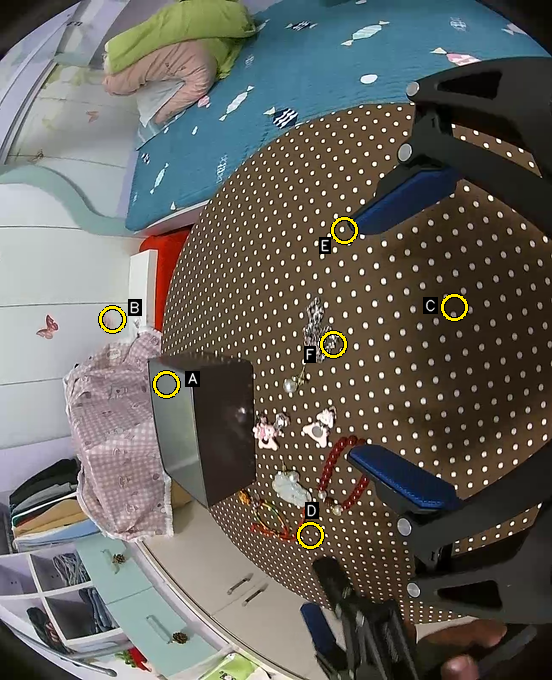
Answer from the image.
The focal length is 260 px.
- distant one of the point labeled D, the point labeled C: the point labeled D
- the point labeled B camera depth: 124.8 centimeters
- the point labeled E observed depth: 17.3 centimeters
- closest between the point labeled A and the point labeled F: the point labeled F
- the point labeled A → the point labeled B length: 131.4 centimeters
